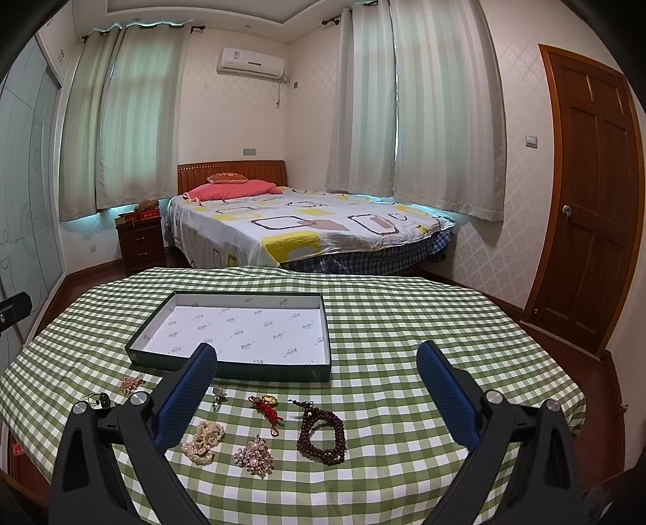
For this image, is the surface at (x=322, y=129) less than 600 centimetres away from the camera?
Options: No | Yes
Answer:
Yes
For this image, is the surface at (x=505, y=290) less than 70 centimetres away from the camera?
Options: Yes | No
Answer:
No
For this image, is the surface at (x=347, y=155) less than 300 centimetres away from the camera?
Options: No | Yes
Answer:
Yes
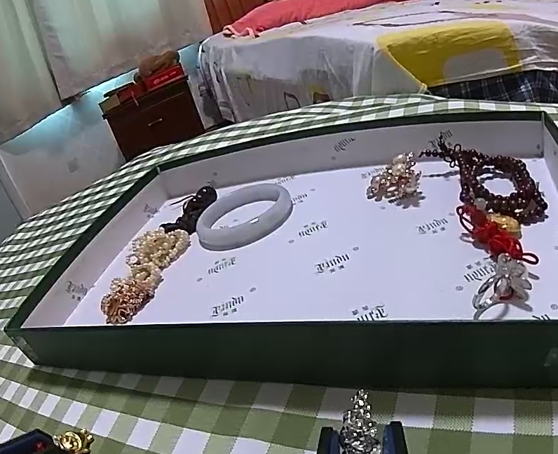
For this image, is the surface at (x=436, y=118) less than 55 centimetres away from the camera?
Options: Yes | No
Answer:
Yes
For this image, is the surface at (x=44, y=283) less than 10 centimetres away from the camera?
Options: Yes | No
Answer:
No
For this image, is the surface at (x=177, y=334) less than 40 centimetres away from the camera?
Options: No | Yes
Answer:
Yes
